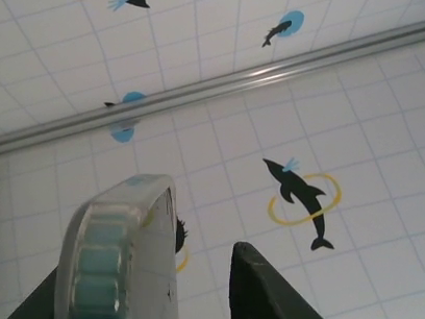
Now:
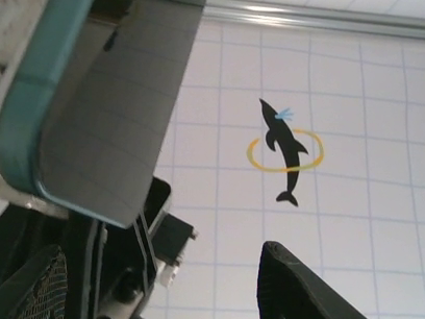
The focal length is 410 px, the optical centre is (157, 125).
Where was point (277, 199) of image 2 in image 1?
[312, 248]
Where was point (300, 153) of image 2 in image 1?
[318, 197]
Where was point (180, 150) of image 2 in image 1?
[207, 232]
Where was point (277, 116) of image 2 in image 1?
[284, 169]
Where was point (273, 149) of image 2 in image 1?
[291, 202]
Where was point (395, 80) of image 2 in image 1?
[383, 95]
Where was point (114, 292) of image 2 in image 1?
moved
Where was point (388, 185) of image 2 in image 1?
[413, 197]
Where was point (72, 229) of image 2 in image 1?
moved
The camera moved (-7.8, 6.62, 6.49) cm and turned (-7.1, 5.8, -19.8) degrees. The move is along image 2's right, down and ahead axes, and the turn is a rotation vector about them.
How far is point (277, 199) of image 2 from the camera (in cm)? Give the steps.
Match in image 1: (312, 248)
Lens distortion: small
Corrected for the turn = (312, 248) rotated by (7.1, -5.8, 19.8) degrees = (224, 228)
Disparity in x = 224 − 277 = -53 px
Pixels from centre = 224 − 157 = 67 px
Depth = (focal length × move right − pixels from centre × move ahead) ÷ disparity = (410 × (-7.8) − 67 × 6.49) ÷ (-53) = (-3198 − 434.83) ÷ (-53) = -3632.83 ÷ (-53) = 68.5 cm
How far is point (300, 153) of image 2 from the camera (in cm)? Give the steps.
Match in image 1: (318, 197)
Lens distortion: small
Corrected for the turn = (318, 197) rotated by (7.1, -5.8, 19.8) degrees = (246, 186)
Disparity in x = 246 − 300 = -54 px
Pixels from centre = 246 − 157 = 89 px
Depth = (focal length × move right − pixels from centre × move ahead) ÷ disparity = (410 × (-7.8) − 89 × 6.49) ÷ (-54) = (-3198 − 577.61) ÷ (-54) = -3775.61 ÷ (-54) = 69.9 cm
